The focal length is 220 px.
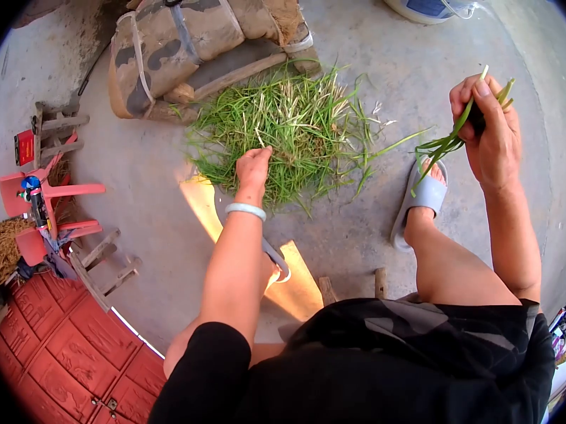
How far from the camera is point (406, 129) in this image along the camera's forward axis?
428 millimetres

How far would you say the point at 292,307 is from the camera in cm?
74.6

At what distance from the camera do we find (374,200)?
0.537 m

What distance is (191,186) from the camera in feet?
2.138

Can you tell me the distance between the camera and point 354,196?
1.787 feet

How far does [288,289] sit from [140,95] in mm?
708

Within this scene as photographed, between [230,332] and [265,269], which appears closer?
[230,332]

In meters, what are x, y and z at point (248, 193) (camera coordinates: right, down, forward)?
(-0.061, -0.033, 0.386)

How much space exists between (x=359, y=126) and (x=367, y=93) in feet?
0.277

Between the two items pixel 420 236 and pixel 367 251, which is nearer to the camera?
pixel 420 236

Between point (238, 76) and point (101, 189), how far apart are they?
0.910 metres

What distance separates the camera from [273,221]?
63.1cm

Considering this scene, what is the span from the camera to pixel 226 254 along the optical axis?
0.310 m

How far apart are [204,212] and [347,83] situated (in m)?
0.568

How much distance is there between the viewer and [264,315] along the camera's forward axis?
84.1cm

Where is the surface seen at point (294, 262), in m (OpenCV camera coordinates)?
(0.036, 0.160, 0.674)

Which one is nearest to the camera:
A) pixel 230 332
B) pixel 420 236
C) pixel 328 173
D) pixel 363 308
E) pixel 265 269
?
pixel 230 332

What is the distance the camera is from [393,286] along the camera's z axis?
0.622 metres

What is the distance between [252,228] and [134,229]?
2.579ft

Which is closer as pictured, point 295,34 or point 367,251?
point 295,34

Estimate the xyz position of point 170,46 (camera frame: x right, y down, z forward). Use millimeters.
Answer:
(-200, -286, 258)

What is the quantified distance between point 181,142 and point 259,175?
35.2 centimetres

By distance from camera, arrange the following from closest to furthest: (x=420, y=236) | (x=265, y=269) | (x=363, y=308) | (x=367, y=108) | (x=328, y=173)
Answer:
(x=363, y=308)
(x=420, y=236)
(x=367, y=108)
(x=328, y=173)
(x=265, y=269)
